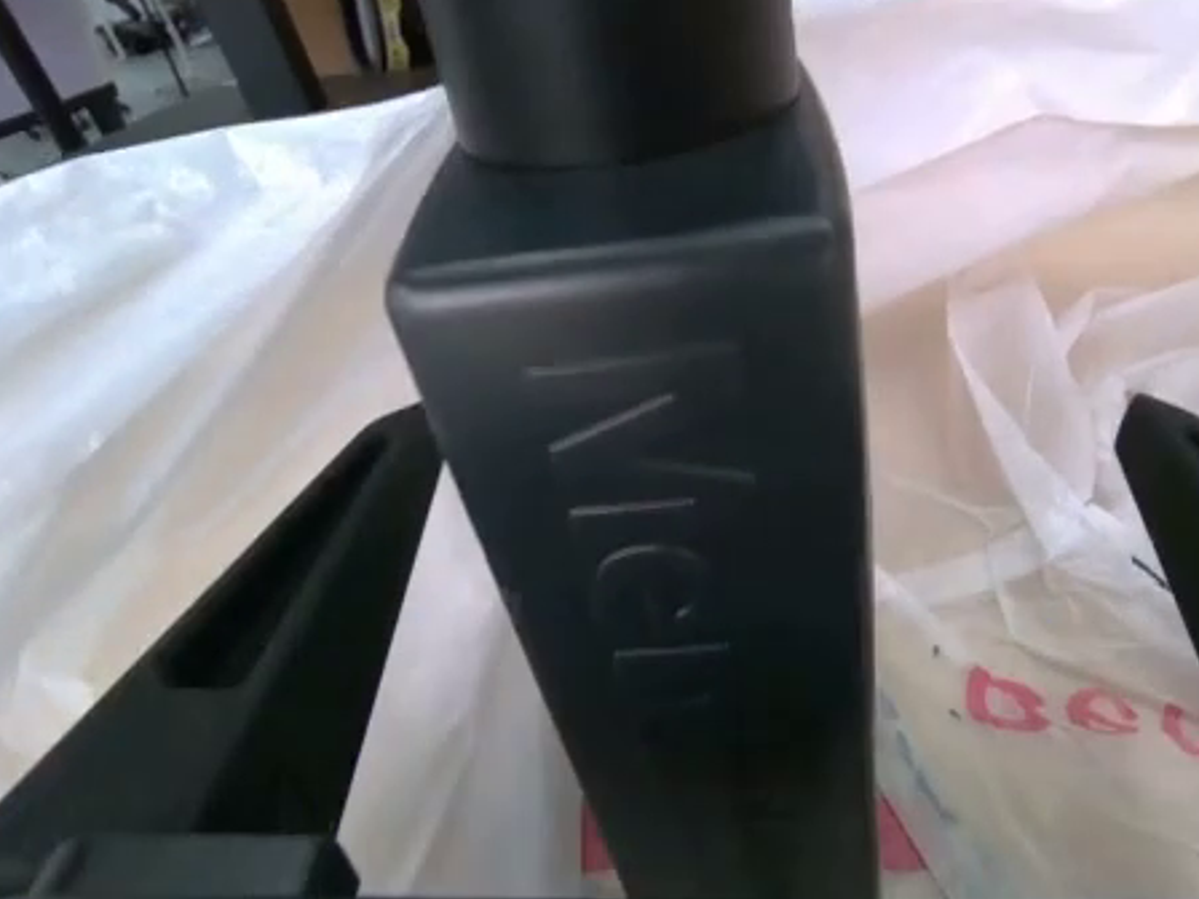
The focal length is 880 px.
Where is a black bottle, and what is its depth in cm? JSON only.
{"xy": [622, 298], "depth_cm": 6.0}
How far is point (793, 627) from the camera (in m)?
0.078
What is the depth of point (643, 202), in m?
0.063
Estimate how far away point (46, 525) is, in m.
0.113
